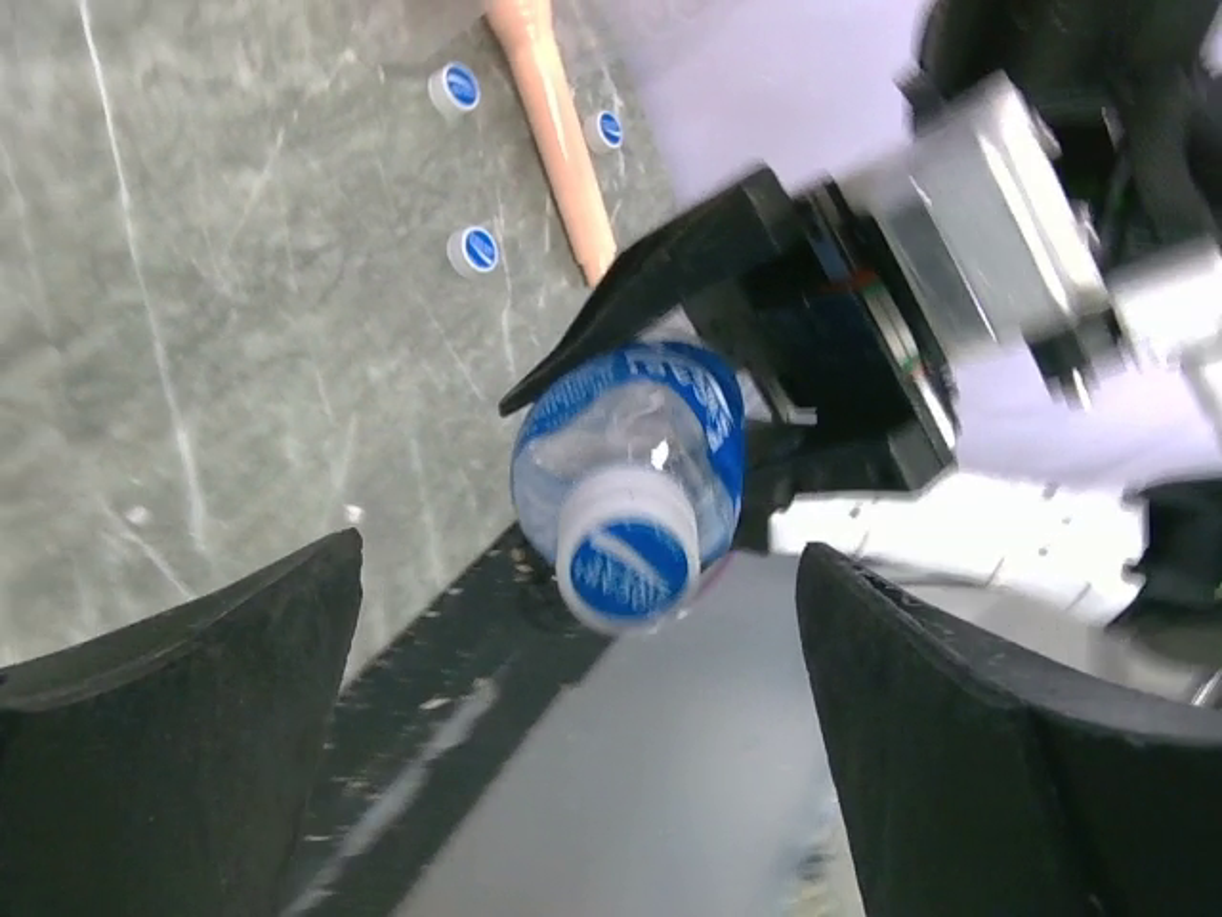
If rows were numbered upward starting from the bottom edge, which of the bottle cap near (472, 249) or the white cap near (625, 539) would be in a lower-numbered row?
[A] the bottle cap
[B] the white cap

[B]

Should the photographer's focus distance for the bottle cap near (472, 249) be set farther or nearer compared with that for the white cap near (625, 539)?
[A] nearer
[B] farther

[B]

Leaving out the nearer of the bottle cap near (472, 249) and the white cap near (625, 539) to the camera, is the bottle cap near (472, 249) the one left?
[A] yes
[B] no

[A]

